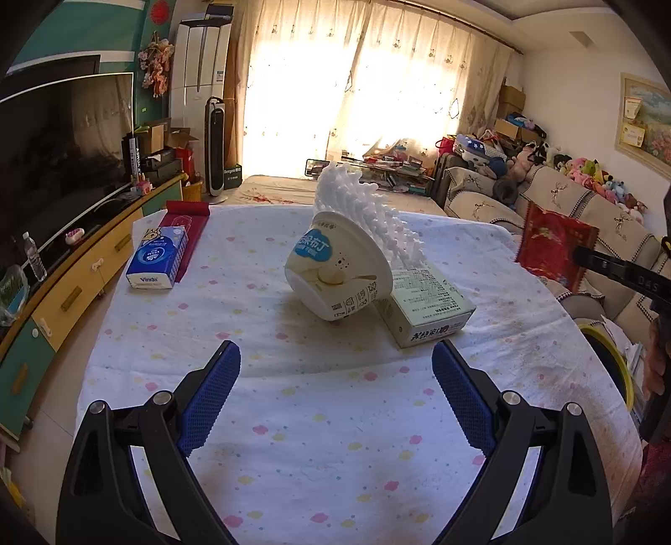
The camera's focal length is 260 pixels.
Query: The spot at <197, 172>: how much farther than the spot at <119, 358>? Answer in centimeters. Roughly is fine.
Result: Approx. 181 centimeters.
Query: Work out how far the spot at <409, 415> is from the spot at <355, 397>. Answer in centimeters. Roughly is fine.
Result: Approx. 4 centimeters.
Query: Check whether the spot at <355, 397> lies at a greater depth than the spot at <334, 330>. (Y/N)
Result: N.
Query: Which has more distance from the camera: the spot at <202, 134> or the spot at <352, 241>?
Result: The spot at <202, 134>.
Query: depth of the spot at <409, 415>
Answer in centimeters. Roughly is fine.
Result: Approx. 16 centimeters.
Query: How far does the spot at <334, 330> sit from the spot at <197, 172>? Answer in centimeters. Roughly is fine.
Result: Approx. 234 centimeters.
